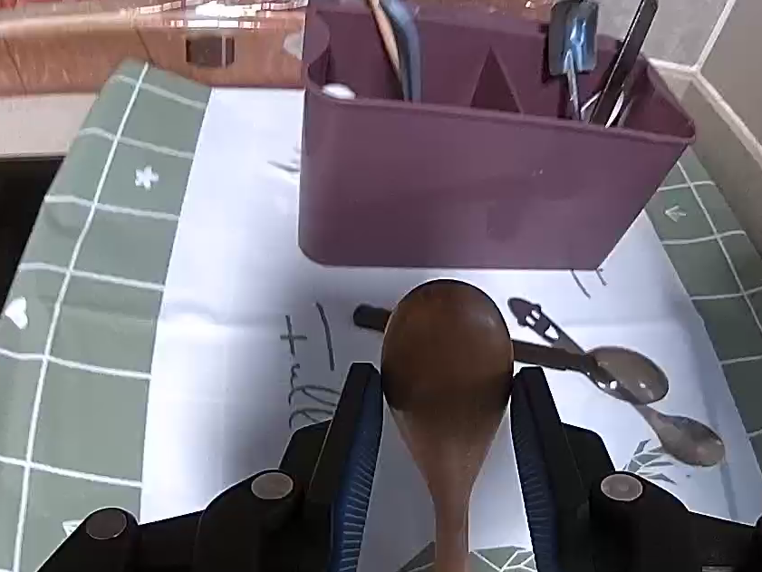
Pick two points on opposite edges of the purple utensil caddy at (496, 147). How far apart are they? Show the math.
True size ≈ 13.5 cm
Edges: (493, 267), (501, 14)
Apparent size = √((501 - 493)² + (267 - 14)²) = 253 px
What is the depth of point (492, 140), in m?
0.230
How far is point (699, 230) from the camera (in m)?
0.367
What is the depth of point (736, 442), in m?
0.257
